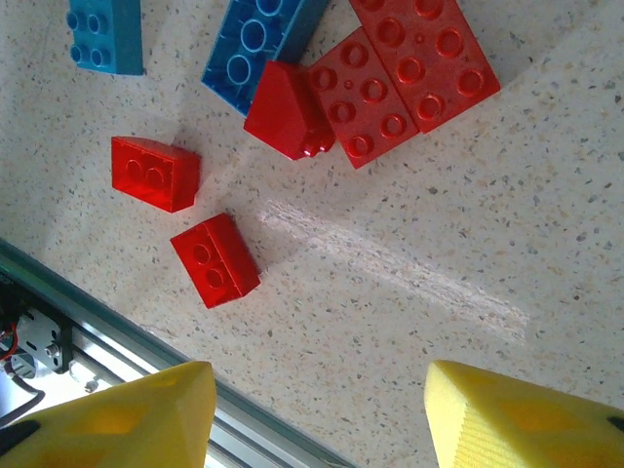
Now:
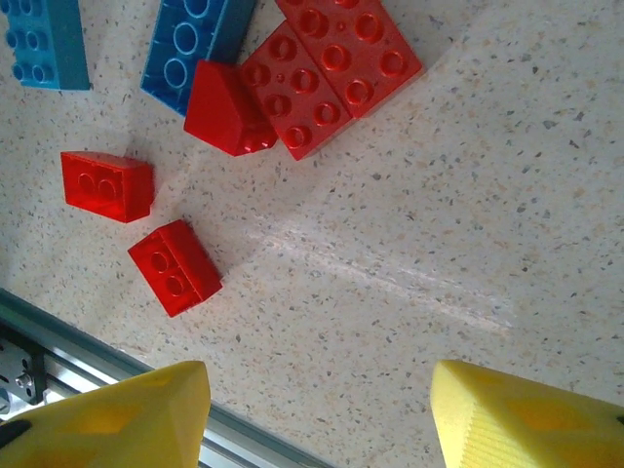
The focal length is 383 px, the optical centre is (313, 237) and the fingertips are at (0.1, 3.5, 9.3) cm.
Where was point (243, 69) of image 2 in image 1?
[309, 72]
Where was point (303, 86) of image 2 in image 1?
[372, 95]
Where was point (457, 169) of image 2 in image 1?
[519, 191]
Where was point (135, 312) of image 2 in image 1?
[167, 297]
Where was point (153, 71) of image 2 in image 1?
[215, 65]
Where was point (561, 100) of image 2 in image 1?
out of view
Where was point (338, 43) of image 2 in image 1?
[415, 56]
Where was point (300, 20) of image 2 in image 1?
[377, 29]
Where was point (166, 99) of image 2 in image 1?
[226, 95]
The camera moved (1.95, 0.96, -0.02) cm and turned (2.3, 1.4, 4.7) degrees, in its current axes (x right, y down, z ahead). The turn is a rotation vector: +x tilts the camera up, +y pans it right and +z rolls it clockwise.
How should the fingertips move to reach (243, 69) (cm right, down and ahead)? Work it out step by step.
In image 1: (309, 72)
Lens distortion: small
With the camera's turn undone = (309, 72) rotated by (-2.3, -1.4, -4.7) degrees = (287, 91)
Parallax in x = 287 − 243 = 44 px
Pixels from centre = 287 − 313 = -26 px
Depth = (focal length × move right − pixels from centre × move ahead) / parallax = (383 × 1.95 − (-26) × (-0.02)) / 44 = (746.85 − 0.52) / 44 = 746.33 / 44 = 17.0 cm
Right of the camera = (x − centre x) × depth / focal length = (243 − 313) × 17.0 / 383 = -3.1 cm
Down from the camera = (y − centre y) × depth / focal length = (69 − 237) × 17.0 / 383 = -7.5 cm
Offset = (right, down, depth) − fingertips = (-3.1, -7.5, 17.0) − (0.1, 3.5, 9.3) = (-3.2, -11.0, 7.7) cm
If I closed now, would that point be between the fingertips? no
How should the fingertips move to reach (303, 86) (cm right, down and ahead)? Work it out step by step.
In image 1: (372, 95)
Lens distortion: small
With the camera's turn undone = (372, 95) rotated by (-2.3, -1.4, -4.7) degrees = (351, 109)
Parallax in x = 351 − 303 = 48 px
Pixels from centre = 351 − 313 = 38 px
Depth = (focal length × move right − pixels from centre × move ahead) / parallax = (383 × 1.95 − 38 × (-0.02)) / 48 = (746.85 − (-0.76)) / 48 = 747.61 / 48 = 15.6 cm
Right of the camera = (x − centre x) × depth / focal length = (303 − 313) × 15.6 / 383 = -0.4 cm
Down from the camera = (y − centre y) × depth / focal length = (86 − 237) × 15.6 / 383 = -6.2 cm
Offset = (right, down, depth) − fingertips = (-0.4, -6.2, 15.6) − (0.1, 3.5, 9.3) = (-0.5, -9.7, 6.3) cm
If I closed now, would that point be between the fingertips? no
